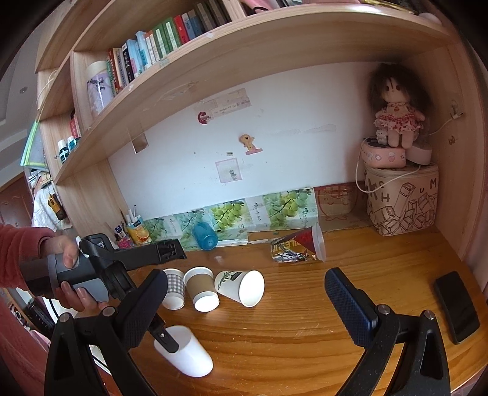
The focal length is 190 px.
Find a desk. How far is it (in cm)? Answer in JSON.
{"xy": [305, 335], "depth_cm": 25.3}
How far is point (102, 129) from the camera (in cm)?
29.1
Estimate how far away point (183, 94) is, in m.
0.347
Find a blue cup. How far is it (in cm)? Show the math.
Location: (205, 236)
Edges: (196, 241), (214, 230)
Span in pixels = sqrt((214 - 196)^2 + (241 - 230)^2) = 21 px
Physical span: about 6.7 cm
Depth = focal length * physical span / span in pixels = 190 * 6.7 / 21 = 60.6 cm
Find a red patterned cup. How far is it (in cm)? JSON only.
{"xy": [300, 247], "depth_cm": 37.1}
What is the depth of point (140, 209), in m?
0.747
